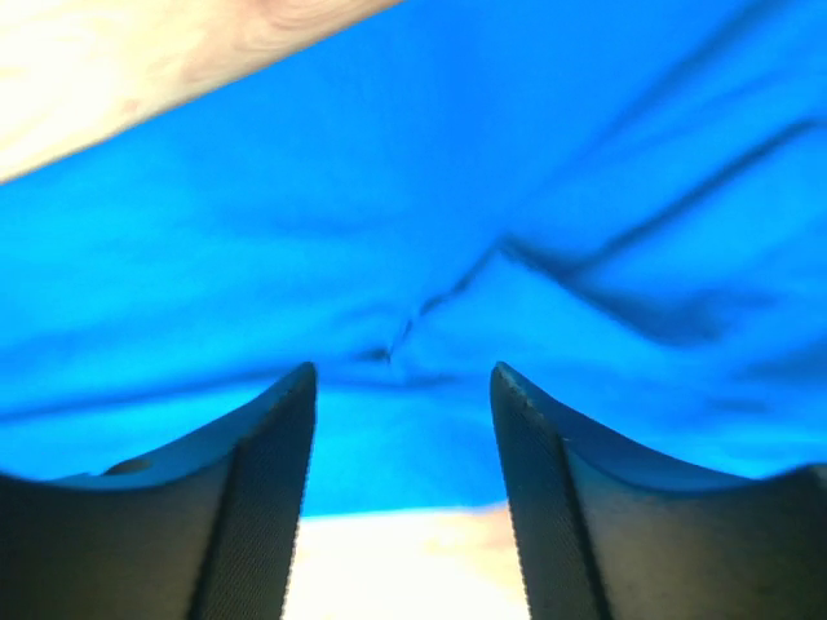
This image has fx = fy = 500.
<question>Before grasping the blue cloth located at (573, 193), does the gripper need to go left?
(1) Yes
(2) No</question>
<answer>(2) No</answer>
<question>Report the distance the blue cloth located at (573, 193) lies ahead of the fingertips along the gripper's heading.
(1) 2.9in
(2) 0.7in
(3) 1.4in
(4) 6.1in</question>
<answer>(1) 2.9in</answer>
